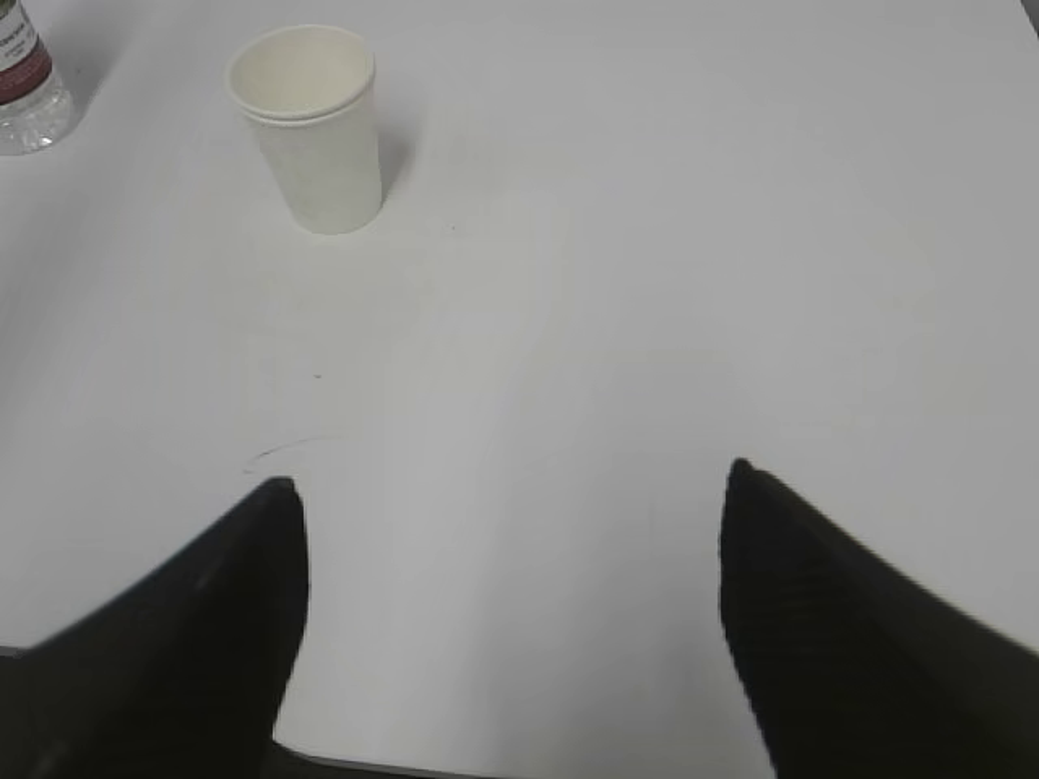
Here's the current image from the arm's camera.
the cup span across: 6 cm
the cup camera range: 37 cm
